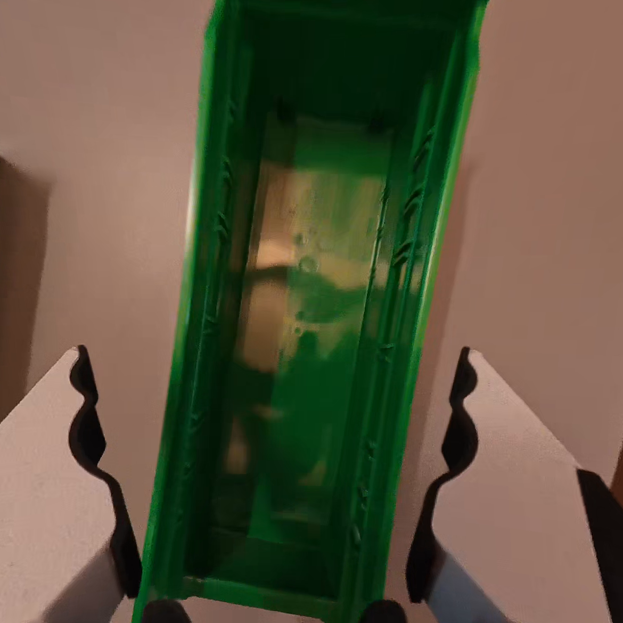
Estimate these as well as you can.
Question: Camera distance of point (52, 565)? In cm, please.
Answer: 5.6 cm

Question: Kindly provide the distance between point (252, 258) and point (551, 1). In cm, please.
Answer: 22.3 cm

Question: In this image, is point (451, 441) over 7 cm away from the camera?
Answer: yes

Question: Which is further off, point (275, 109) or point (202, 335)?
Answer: point (275, 109)

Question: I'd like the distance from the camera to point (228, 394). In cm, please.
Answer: 26.0 cm

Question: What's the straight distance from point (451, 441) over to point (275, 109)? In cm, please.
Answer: 22.9 cm

